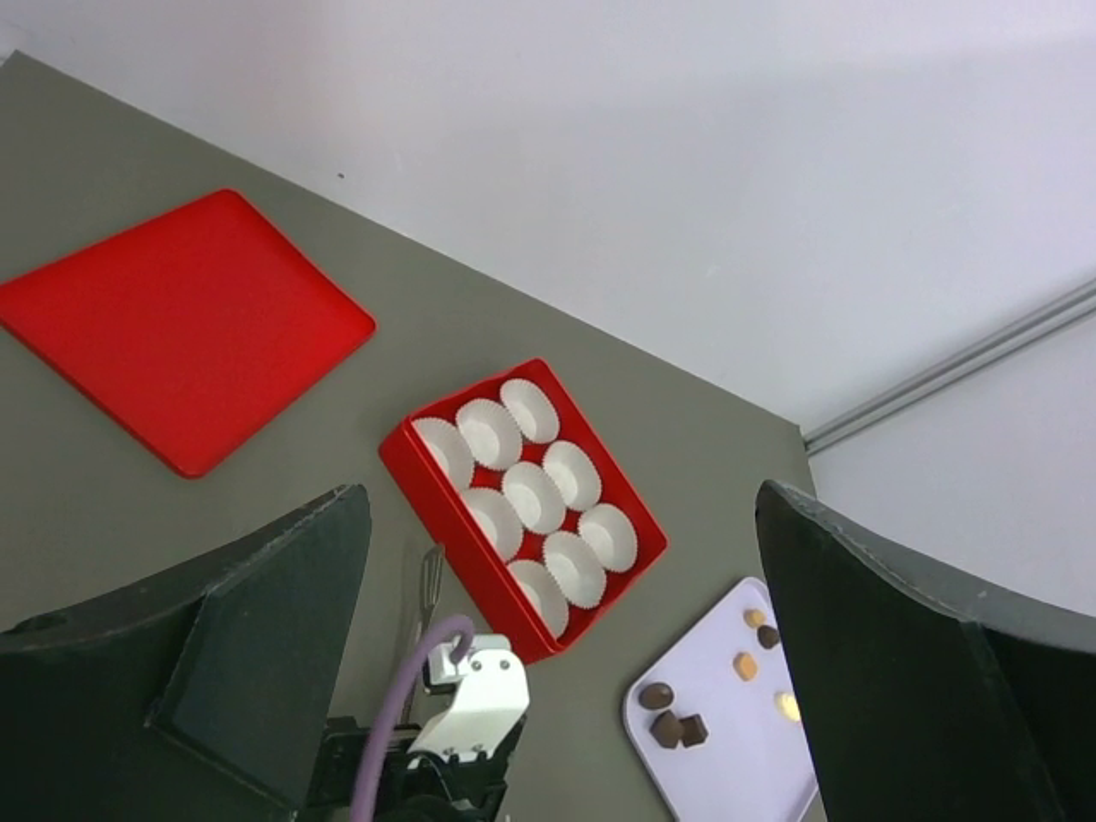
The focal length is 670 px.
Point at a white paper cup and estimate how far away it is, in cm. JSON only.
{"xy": [531, 488], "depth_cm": 67.7}
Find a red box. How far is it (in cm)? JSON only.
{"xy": [435, 500], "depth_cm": 58.9}
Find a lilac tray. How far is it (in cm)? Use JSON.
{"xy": [750, 771], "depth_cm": 69.9}
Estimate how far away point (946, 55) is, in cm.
61.6
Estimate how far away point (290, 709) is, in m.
0.107
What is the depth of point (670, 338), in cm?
94.5
